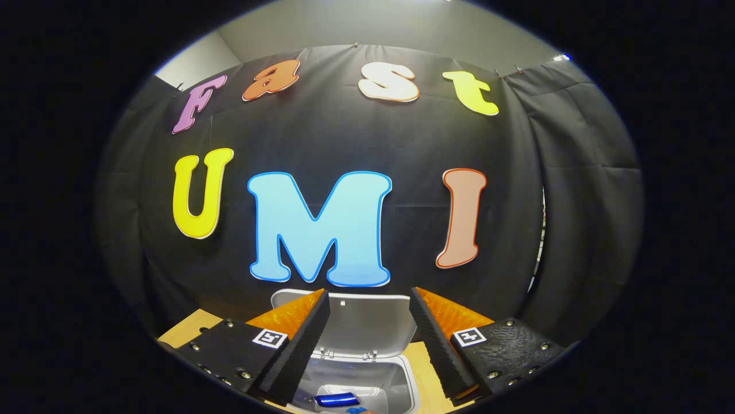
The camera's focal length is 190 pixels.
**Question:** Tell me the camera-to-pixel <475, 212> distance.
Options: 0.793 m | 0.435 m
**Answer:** 0.435 m

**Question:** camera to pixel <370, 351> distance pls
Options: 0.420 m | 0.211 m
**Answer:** 0.211 m

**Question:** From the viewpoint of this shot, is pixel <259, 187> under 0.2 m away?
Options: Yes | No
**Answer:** No

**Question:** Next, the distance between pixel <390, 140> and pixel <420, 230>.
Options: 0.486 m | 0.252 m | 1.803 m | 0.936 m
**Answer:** 0.252 m

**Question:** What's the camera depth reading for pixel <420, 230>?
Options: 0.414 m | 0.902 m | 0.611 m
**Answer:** 0.414 m

